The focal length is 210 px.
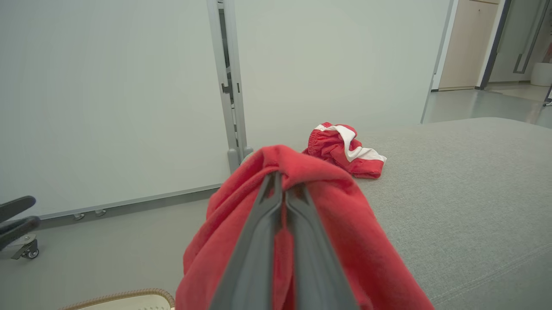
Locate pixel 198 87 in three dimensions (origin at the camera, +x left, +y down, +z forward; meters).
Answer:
(0.277, -0.244, 0.764)

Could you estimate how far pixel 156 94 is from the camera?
0.737 m

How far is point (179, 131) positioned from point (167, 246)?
420 millimetres

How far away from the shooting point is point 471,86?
2972mm

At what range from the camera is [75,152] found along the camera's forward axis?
2.403ft

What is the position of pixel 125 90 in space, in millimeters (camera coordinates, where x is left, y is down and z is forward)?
(503, -218, 705)

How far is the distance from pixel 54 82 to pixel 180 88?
0.379 metres

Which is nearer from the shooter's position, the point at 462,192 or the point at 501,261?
the point at 501,261

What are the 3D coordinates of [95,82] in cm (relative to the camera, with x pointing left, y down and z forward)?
(58.3, -23.4, 67.2)

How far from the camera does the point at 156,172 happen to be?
843 mm

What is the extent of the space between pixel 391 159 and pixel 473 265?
0.252m

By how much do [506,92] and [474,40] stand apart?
2.939 feet

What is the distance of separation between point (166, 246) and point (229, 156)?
0.397m

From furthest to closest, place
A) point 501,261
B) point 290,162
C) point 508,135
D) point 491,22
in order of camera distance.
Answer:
1. point 491,22
2. point 508,135
3. point 501,261
4. point 290,162

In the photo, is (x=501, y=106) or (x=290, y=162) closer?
(x=290, y=162)

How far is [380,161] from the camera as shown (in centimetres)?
41.5

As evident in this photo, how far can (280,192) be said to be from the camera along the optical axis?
8.9 centimetres

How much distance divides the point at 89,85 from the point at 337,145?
0.797 metres

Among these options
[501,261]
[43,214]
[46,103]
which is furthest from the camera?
[43,214]

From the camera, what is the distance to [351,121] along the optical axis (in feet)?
3.245

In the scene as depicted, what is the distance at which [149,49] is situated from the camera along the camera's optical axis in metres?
0.677

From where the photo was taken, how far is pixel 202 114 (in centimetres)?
80.5

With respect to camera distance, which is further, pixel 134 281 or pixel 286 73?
pixel 286 73
